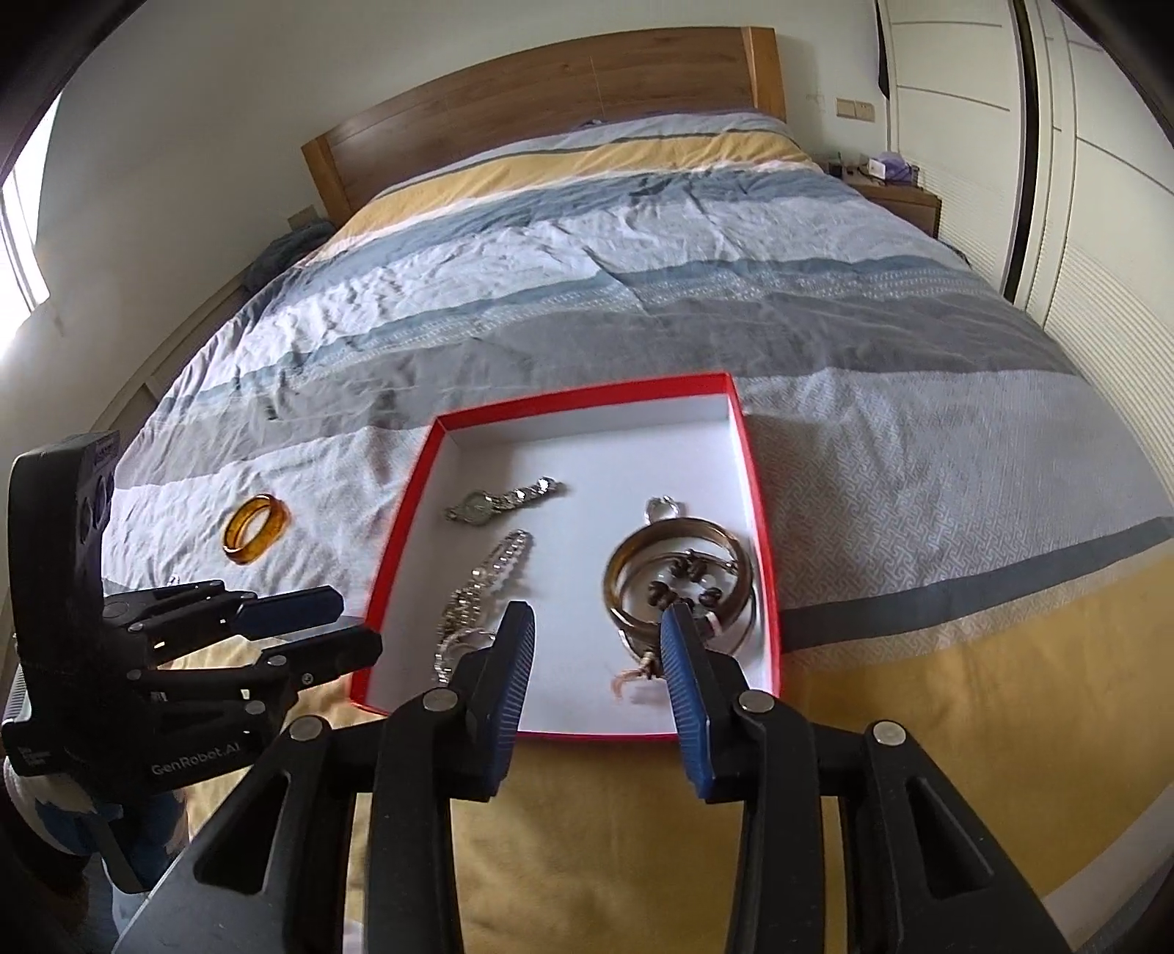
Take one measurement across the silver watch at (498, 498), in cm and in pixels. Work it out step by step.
Real span: about 7.1 cm
Endpoints: (450, 520), (549, 477)
Span in the image = sqrt((549 - 450)^2 + (520 - 477)^2) = 108 px
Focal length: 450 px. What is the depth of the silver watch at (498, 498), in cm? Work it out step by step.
Depth = focal length * real span / span in the image = 450 * 7.1 / 108 = 29.6 cm
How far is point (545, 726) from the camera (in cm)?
19.8
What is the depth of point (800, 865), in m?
0.040
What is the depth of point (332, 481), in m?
0.342
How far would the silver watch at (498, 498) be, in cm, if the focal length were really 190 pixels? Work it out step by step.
Depth = focal length * real span / span in the image = 190 * 7.1 / 108 = 12.5 cm
